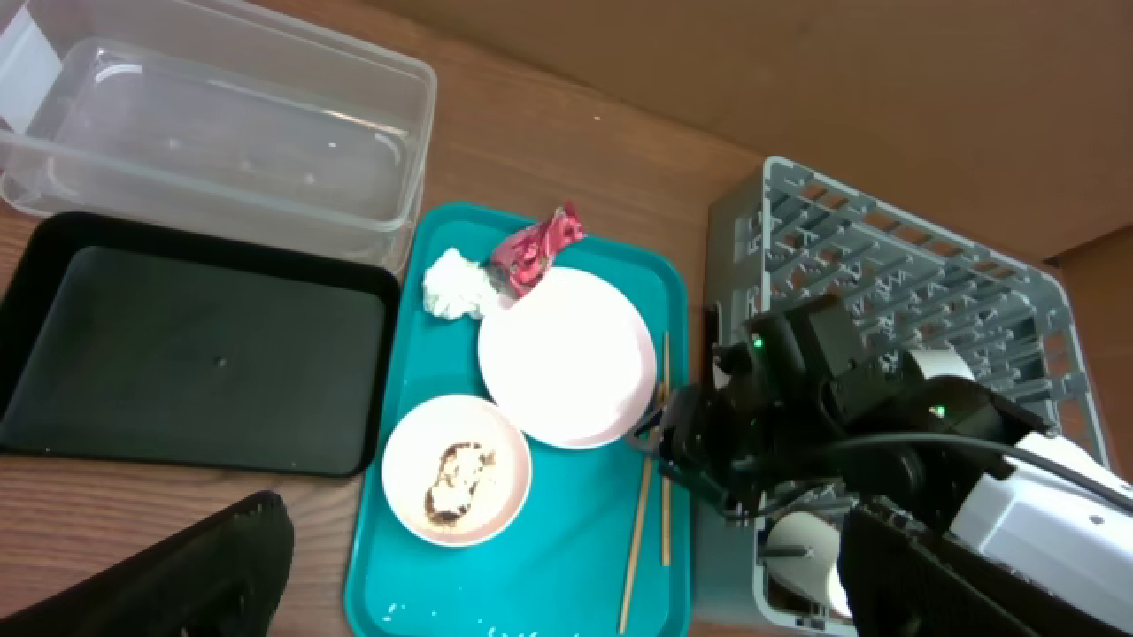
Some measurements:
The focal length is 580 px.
Does the white bowl at (454, 418) stretch wider than 20cm? Answer yes or no. -> no
Next: the white bowl at (454, 418) or the grey dish rack, which is closer to the camera? -> the white bowl
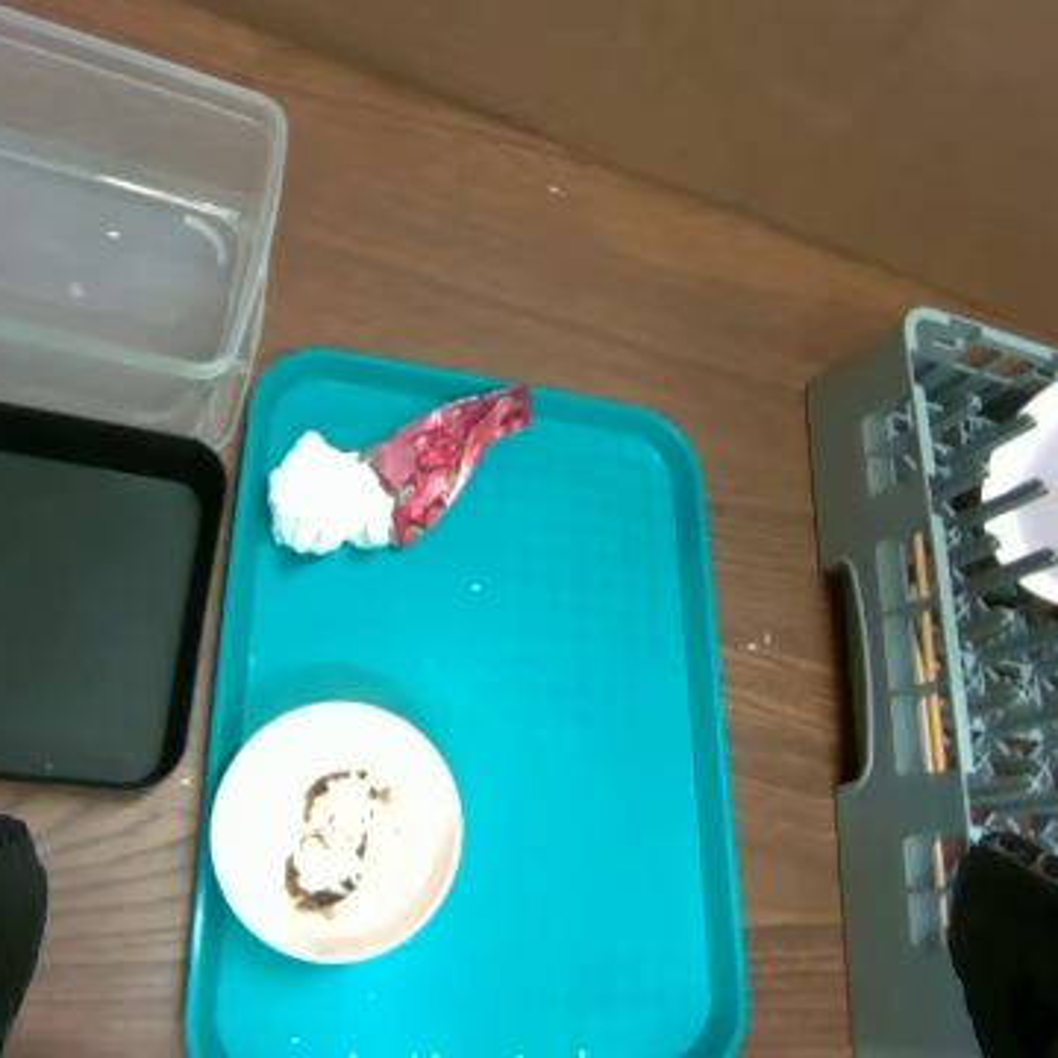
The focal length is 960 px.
Next: the teal tray or the white bowl at (339, 736), which is closer to the camera? -> the white bowl
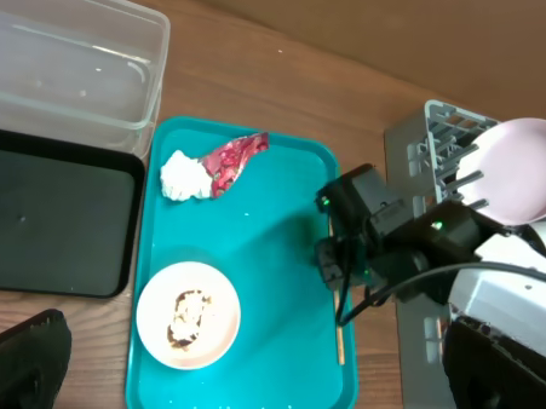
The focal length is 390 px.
Next: the white bowl at (187, 276) or the teal tray, which is closer to the camera? -> the white bowl
